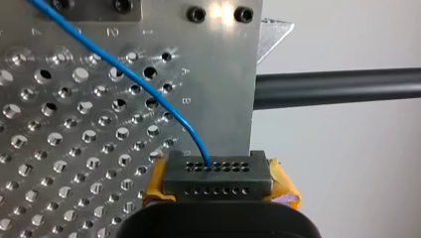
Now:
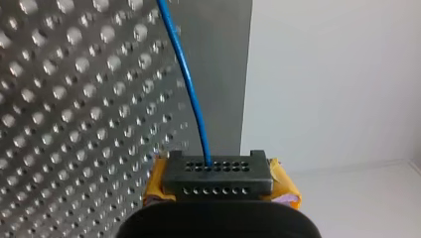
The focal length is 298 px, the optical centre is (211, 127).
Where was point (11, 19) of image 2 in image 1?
out of view
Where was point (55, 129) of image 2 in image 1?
out of view
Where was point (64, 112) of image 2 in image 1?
out of view
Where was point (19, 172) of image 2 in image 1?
out of view
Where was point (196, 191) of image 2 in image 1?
moved
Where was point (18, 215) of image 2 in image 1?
out of view
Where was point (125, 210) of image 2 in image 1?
out of view
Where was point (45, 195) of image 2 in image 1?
out of view
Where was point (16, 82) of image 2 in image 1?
out of view
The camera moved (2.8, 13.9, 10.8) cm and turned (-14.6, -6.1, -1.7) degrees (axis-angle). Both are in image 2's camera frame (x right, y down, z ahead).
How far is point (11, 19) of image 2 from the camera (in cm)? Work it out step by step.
In image 1: out of view, so can't triangulate
Depth by eye: about 17.4 cm
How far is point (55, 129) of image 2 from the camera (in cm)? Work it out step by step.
In image 1: out of view, so can't triangulate
Depth by eye: about 22.4 cm
